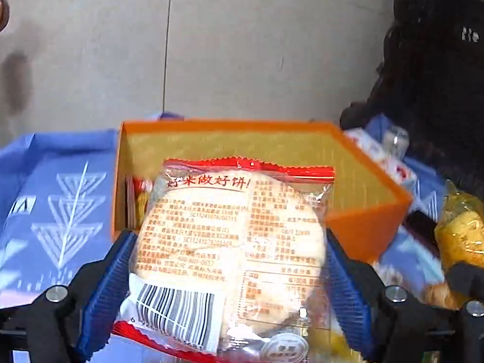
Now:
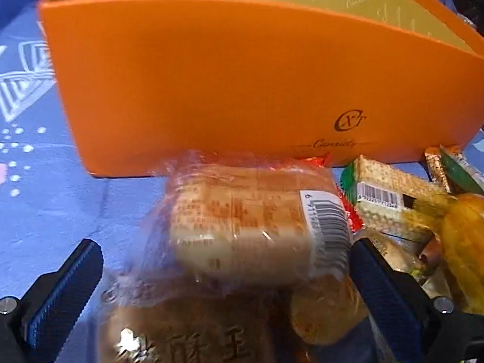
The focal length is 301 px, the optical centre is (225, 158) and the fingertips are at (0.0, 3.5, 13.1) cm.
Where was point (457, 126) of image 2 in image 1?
[374, 244]
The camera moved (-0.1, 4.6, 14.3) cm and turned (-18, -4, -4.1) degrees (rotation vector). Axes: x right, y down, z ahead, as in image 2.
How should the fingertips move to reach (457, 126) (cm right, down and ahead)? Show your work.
Same point in image 1: (374, 244)
Lens distortion: too large to triangulate
Depth by eye ~ 19.5 cm
Right of the camera ~ 19.4 cm
Down from the camera ~ -2.7 cm
Offset = (right, down, depth) - fingertips = (19.4, -2.7, 19.5) - (0.0, 3.5, 13.1) = (19.4, -6.2, 6.4) cm
Is that point where the fingertips would close? no
